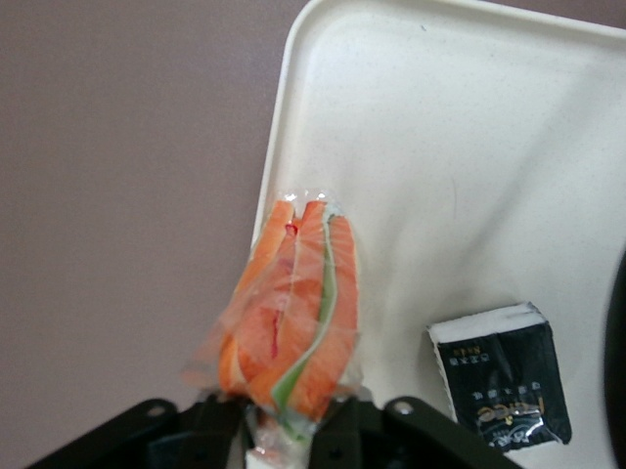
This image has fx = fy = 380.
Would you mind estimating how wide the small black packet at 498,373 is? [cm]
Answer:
5.2 centimetres
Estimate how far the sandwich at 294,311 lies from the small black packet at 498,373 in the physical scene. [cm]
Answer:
11.7 centimetres
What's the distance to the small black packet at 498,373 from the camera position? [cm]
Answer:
17.8 centimetres
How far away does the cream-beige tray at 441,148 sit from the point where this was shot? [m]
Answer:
0.182 metres
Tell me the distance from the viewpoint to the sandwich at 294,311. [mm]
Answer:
122 millimetres
